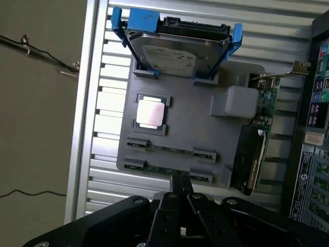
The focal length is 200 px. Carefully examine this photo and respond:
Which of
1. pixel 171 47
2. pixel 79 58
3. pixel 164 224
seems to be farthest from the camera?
pixel 79 58

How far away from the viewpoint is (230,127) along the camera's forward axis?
0.330 meters

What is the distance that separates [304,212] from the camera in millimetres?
319

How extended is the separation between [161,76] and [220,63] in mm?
123

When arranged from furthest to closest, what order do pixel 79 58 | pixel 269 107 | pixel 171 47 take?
1. pixel 79 58
2. pixel 269 107
3. pixel 171 47

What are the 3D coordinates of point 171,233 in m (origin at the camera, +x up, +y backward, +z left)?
(-0.040, -0.074, -0.003)

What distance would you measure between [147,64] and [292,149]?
263mm

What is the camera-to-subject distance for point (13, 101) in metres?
1.293

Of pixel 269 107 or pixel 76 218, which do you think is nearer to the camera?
pixel 269 107

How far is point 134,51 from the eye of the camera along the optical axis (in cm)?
23.7

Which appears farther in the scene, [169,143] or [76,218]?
[76,218]

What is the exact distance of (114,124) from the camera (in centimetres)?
35.3

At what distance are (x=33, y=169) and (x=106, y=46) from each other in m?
1.291

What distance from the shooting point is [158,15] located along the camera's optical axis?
0.178 meters

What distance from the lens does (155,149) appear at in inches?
12.58

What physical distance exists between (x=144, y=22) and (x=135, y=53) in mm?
80

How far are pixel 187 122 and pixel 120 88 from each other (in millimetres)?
128

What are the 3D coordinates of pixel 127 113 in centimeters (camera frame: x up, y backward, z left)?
(2.1, -34.3, 6.2)

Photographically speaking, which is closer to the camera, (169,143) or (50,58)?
(169,143)

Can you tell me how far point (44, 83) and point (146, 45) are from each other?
1297 millimetres

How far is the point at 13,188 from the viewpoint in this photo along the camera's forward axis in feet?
4.386

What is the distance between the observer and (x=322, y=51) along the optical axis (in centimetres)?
30.1

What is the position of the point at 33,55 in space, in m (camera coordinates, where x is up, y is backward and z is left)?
(0.197, -0.558, 0.362)
